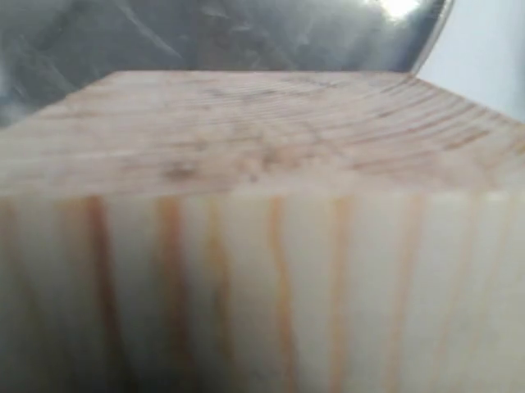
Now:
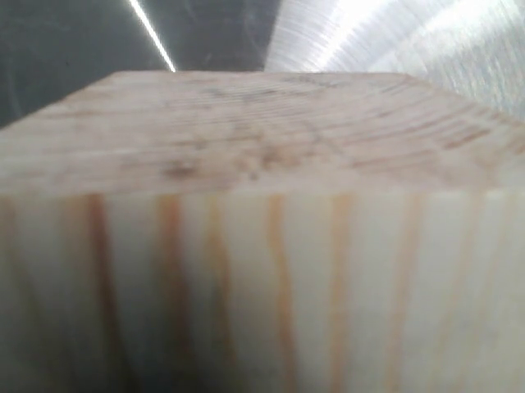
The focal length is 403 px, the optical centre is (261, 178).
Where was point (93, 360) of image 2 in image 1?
on the gripper
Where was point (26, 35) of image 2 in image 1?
out of view
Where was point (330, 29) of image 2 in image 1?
out of view
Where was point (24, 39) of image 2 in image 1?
out of view
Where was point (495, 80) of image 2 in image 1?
out of view
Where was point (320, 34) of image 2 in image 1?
out of view
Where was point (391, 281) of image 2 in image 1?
moved
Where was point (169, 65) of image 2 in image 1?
out of view
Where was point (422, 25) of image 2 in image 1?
out of view
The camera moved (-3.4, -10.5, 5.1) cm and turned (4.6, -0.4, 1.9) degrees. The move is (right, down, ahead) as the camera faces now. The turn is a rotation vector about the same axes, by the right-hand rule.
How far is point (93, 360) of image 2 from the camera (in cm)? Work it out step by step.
In image 1: it moves with the camera, so can't triangulate
Estimated depth: about 5.5 cm
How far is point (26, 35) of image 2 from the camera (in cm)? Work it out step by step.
In image 1: out of view, so can't triangulate
Estimated depth: about 12.8 cm
